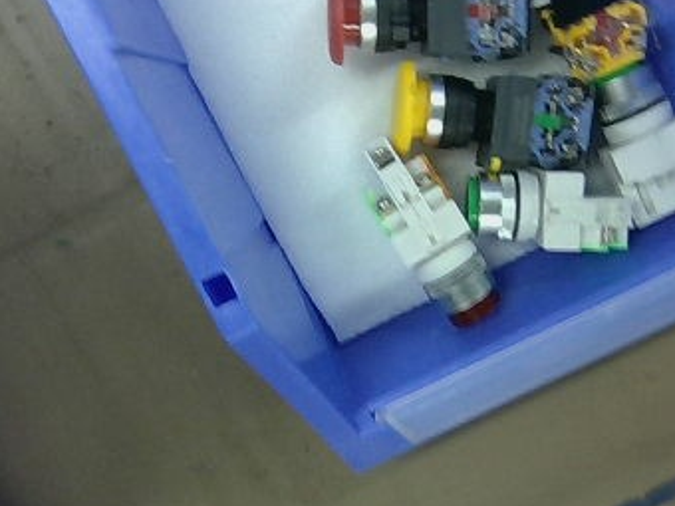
Pixel column 66, row 256 has a depth from the camera of 16.9 in.
Pixel column 64, row 505 is at a depth of 17.7 in.
The estimated distance from pixel column 66, row 256 to pixel column 419, row 340 is 6.7 in.
Pixel column 364, row 102 lies at roughly 15.3 in from the camera.
Looking through the camera, pixel column 48, row 372 is about 17.3 in away.
The camera sees pixel column 419, row 340 at a depth of 15.4 in.
